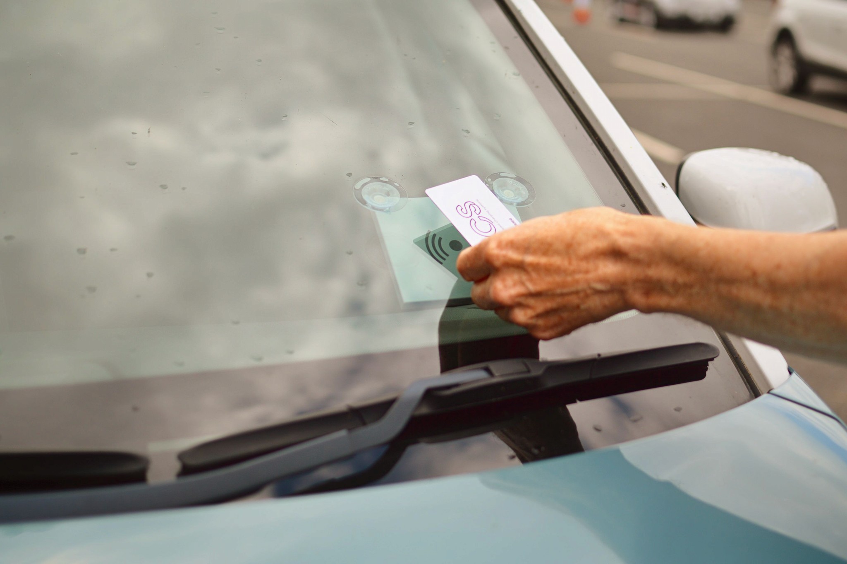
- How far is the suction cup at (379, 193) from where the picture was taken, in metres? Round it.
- 0.93 m.
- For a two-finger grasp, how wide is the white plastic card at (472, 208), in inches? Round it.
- 2 in.
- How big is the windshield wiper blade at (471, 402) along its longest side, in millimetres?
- 437 mm.
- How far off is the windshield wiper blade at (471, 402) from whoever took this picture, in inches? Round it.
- 31 in.
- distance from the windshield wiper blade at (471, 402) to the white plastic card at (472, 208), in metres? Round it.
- 0.22 m.
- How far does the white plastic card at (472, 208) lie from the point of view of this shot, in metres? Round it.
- 0.94 m.
